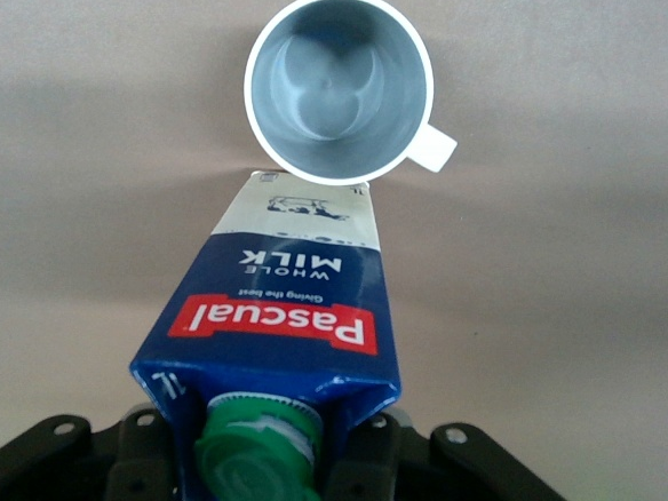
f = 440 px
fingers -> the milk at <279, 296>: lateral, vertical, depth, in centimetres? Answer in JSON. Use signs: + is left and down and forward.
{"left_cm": -0.2, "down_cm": -4.4, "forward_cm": -2.4}
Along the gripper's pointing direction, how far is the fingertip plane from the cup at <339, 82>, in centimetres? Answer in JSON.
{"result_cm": 12.0}
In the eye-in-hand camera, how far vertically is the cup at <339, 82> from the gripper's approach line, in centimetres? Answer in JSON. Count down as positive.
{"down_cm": -14.3}
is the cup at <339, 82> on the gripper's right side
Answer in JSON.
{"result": true}
